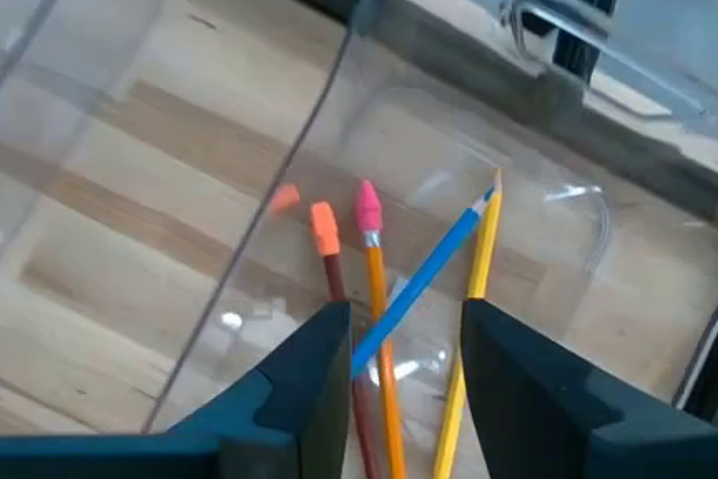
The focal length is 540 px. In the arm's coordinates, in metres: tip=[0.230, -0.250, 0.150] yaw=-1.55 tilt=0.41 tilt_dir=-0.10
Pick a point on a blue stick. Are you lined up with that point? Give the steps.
Blue stick: pixel (418, 288)
Where the gripper would land: (368, 282)
Error right in the image ≈ 0.024 m
Error up in the image ≈ -0.002 m
Image right, in the arm's axes = (cos(yaw), sin(yaw)) = (cos(-1.55), sin(-1.55)) = (0.021, -1.000)
Image up, in the arm's axes = (-sin(yaw), cos(yaw)) = (1.000, 0.021)
Move = error right × image right + error up × image up = 0.024 × (0.021, -1.000) + (-0.002) × (1.000, 0.021) = (-0.001, -0.024) m
New position = tip + move = (0.230, -0.250) + (-0.001, -0.024) = (0.229, -0.274) m
Length of the move = √((-0.001)² + (-0.024)²) = 0.024 m
Lined up (within 0.02 m)? 0.024 ≥ 0.02, so no
